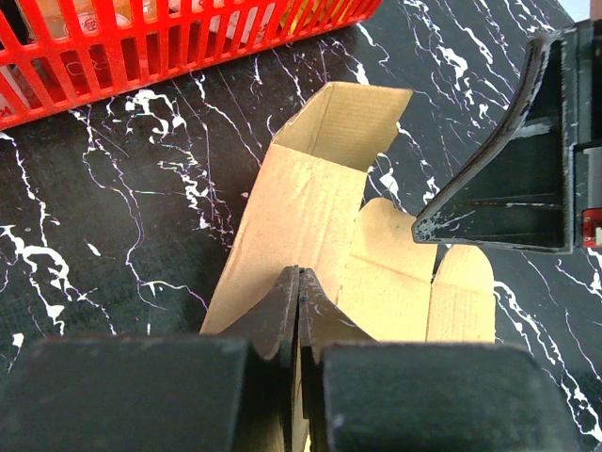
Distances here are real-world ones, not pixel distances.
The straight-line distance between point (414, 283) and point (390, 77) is 200 mm.
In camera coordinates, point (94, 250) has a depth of 220 mm.
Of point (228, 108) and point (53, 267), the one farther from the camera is point (228, 108).
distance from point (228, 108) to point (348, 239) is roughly 174 mm
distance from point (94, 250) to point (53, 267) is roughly 23 mm
